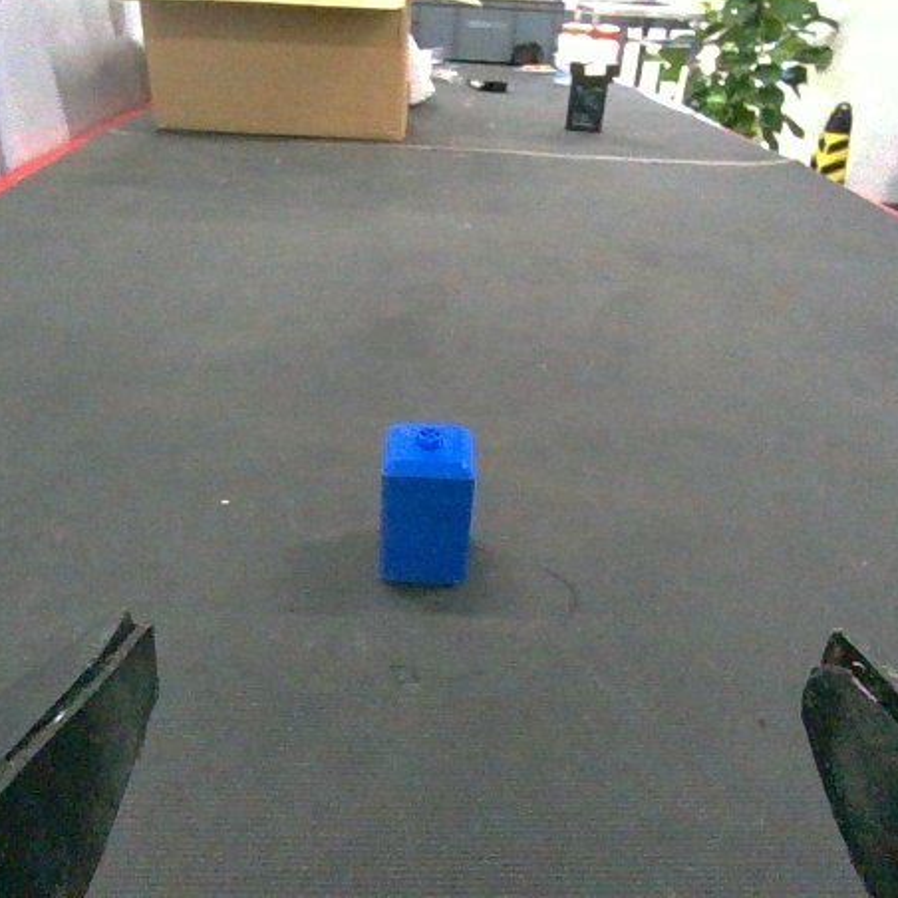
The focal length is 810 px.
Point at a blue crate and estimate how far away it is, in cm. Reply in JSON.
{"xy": [430, 459], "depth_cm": 38.9}
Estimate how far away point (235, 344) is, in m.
0.668
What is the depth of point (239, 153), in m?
1.313
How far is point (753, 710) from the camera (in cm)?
35.7
